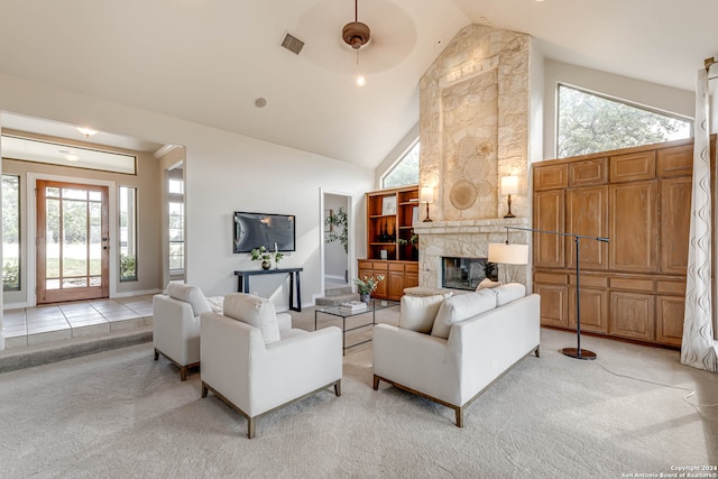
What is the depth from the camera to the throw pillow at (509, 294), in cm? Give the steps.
Opposite edges: (496, 296), (525, 289)
Physical size parallel to the image plane ≈ 29.4 cm
Size in pixels = √((525 − 496)² + (296 − 289)²) = 30 px
Focal length ≈ 330 px
Depth = focal length × physical size ÷ size in pixels = 330 × 29.4 ÷ 30 = 323.4 cm
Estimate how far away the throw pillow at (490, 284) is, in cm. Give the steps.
Opposite edges: (476, 288), (502, 283)
Physical size parallel to the image plane ≈ 30.4 cm
Size in pixels = √((502 − 476)² + (288 − 283)²) = 26 px
Depth = focal length × physical size ÷ size in pixels = 330 × 30.4 ÷ 26 = 385.8 cm
